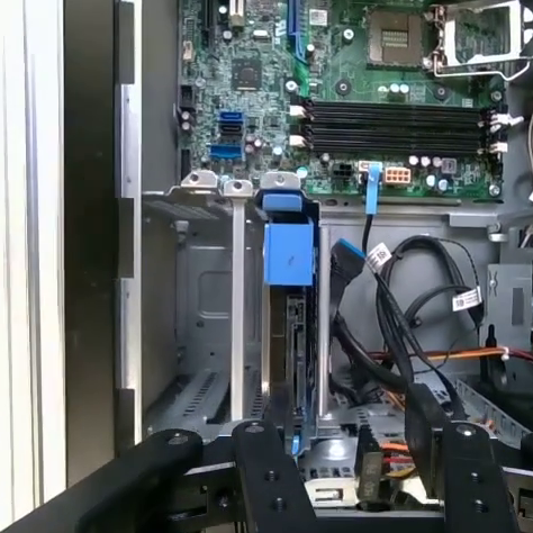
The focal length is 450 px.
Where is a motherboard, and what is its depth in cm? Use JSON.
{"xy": [322, 90], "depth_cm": 33.1}
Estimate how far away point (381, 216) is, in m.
0.350
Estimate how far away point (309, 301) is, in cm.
20.3
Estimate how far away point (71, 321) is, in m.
0.171
